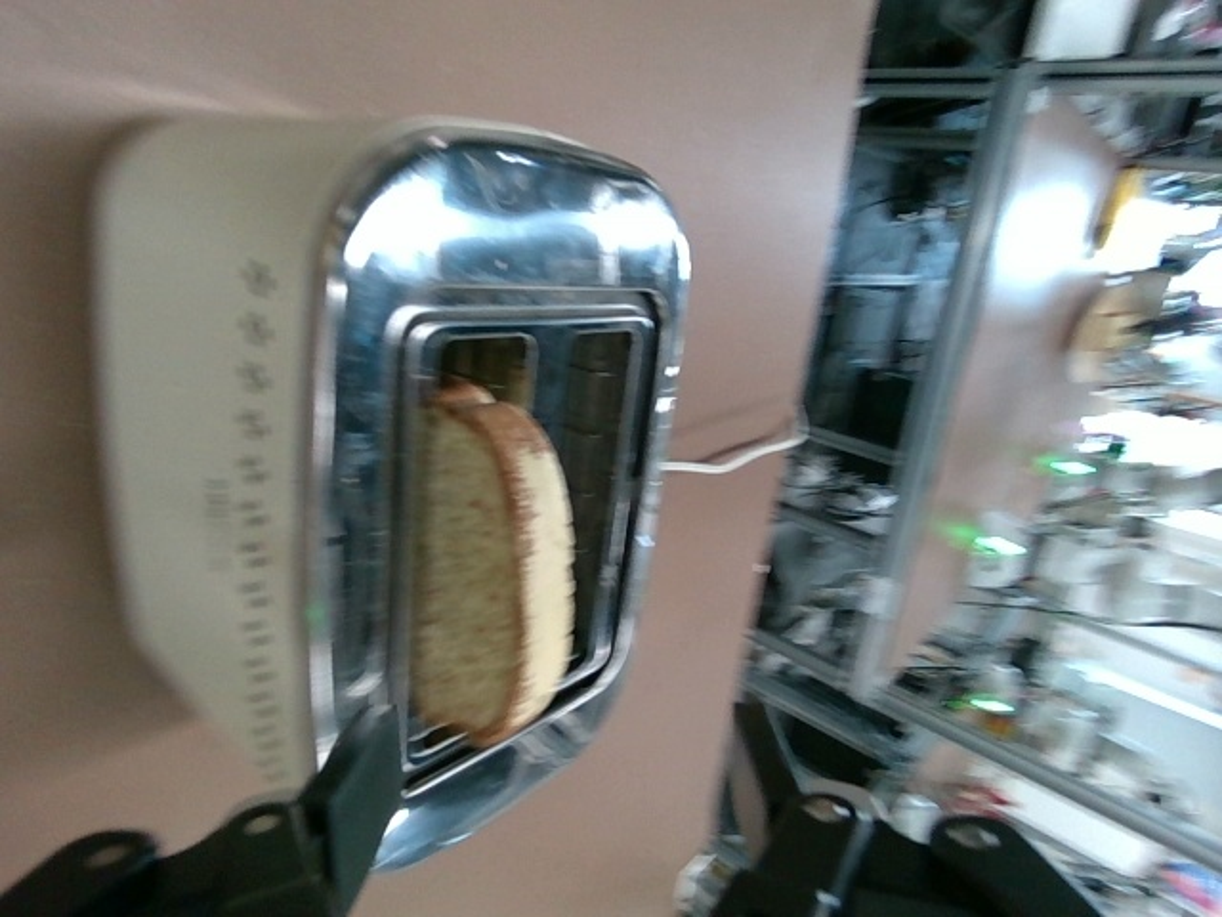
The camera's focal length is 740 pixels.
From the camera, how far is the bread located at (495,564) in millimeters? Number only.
194
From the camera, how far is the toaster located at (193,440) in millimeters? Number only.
231
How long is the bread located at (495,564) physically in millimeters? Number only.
101
